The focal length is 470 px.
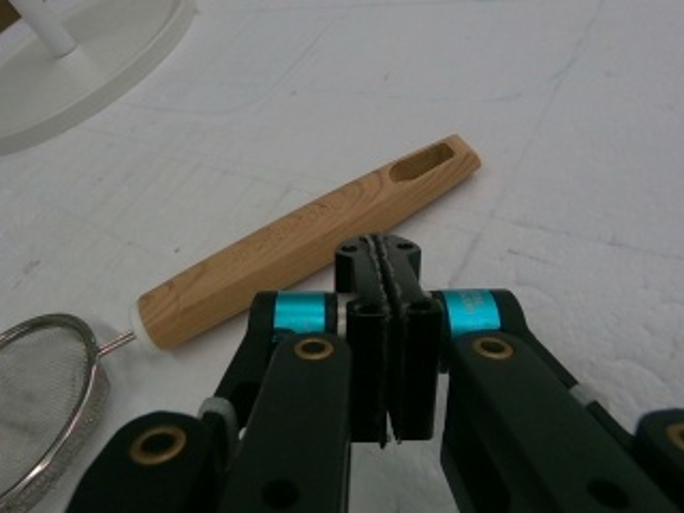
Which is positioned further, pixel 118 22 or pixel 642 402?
pixel 118 22

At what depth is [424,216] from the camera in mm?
155

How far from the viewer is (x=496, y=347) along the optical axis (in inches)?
2.85

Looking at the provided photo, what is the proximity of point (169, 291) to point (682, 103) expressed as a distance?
0.17m

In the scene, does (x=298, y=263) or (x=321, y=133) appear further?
(x=321, y=133)

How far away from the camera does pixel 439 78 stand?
0.650 feet

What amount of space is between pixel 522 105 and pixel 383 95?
5.9 centimetres

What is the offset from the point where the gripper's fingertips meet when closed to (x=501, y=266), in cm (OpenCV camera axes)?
(4.1, -0.4, 2.3)

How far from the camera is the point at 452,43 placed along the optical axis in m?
0.21

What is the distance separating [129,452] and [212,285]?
0.09m

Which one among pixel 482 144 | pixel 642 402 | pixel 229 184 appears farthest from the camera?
pixel 229 184

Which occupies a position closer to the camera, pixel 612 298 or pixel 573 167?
pixel 612 298

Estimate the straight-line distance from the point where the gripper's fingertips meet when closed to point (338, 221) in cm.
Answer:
3.7

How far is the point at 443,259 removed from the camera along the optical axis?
143 mm

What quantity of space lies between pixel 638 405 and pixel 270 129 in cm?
17.5

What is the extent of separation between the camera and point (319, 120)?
0.21 m

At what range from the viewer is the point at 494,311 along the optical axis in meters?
0.08

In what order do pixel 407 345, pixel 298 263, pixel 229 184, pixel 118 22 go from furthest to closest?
pixel 118 22 → pixel 229 184 → pixel 298 263 → pixel 407 345

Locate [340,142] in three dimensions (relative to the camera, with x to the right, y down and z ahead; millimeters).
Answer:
(-1, -47, 193)

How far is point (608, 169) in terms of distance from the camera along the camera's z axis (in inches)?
5.68

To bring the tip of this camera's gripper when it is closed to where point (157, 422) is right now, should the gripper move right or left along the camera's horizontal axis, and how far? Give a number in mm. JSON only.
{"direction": "left", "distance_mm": 27}

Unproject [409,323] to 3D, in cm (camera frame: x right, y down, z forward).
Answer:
(1.1, 1.1, 7.4)

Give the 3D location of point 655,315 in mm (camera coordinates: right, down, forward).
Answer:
(76, 14, 115)

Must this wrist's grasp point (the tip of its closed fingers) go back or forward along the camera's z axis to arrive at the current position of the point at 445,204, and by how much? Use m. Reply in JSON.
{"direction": "forward", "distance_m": 0.043}

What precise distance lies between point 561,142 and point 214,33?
9.59 inches

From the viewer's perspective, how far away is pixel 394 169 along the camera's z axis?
15.3cm

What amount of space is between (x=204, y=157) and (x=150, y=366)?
107 millimetres
